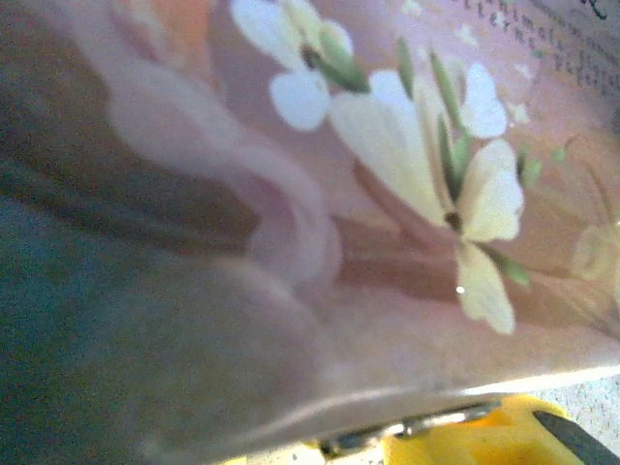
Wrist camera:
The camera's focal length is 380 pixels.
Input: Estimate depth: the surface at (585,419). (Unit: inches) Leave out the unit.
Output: 7.6
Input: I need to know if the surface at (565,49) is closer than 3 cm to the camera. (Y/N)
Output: N
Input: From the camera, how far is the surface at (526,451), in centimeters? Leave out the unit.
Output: 5.4
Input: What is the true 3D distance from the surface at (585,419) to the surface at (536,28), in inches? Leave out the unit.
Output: 8.5
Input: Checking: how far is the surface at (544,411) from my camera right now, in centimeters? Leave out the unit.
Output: 6.2
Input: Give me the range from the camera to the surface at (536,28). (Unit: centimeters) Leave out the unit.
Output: 5.9
